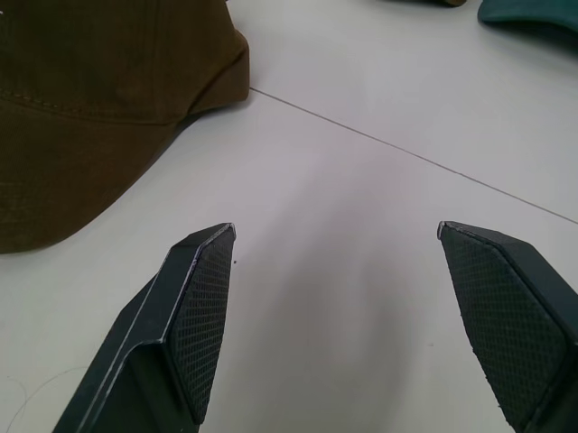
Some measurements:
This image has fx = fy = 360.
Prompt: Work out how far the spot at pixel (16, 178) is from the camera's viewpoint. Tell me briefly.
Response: The spot at pixel (16, 178) has a depth from the camera of 16.5 centimeters.

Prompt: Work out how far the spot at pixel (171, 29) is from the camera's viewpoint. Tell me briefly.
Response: The spot at pixel (171, 29) has a depth from the camera of 18.5 centimeters.

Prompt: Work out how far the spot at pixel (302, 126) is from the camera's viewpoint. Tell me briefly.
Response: The spot at pixel (302, 126) has a depth from the camera of 22.9 centimeters.

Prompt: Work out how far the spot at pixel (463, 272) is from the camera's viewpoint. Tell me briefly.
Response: The spot at pixel (463, 272) has a depth from the camera of 8.7 centimeters.

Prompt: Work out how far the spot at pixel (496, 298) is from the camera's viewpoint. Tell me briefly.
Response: The spot at pixel (496, 298) has a depth from the camera of 7.3 centimeters.

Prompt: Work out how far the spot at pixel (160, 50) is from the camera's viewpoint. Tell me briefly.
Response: The spot at pixel (160, 50) has a depth from the camera of 18.8 centimeters.

